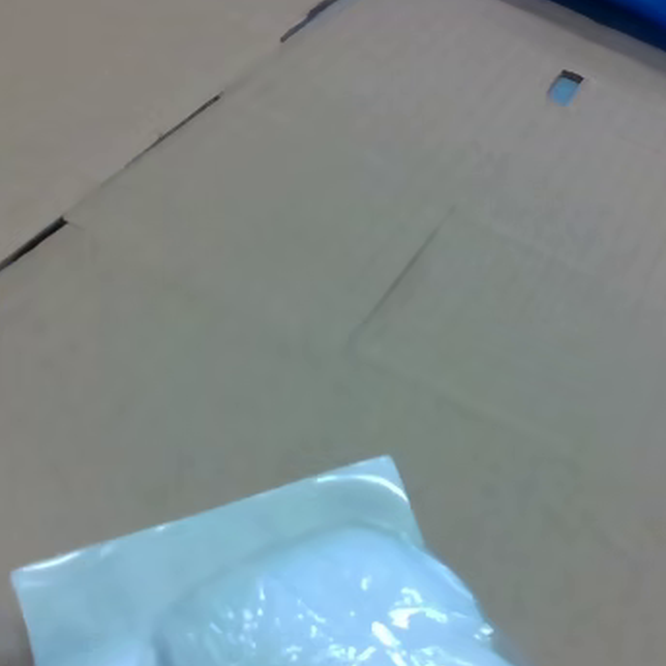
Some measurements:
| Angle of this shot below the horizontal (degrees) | 37 |
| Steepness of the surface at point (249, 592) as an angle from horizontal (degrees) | 16 |
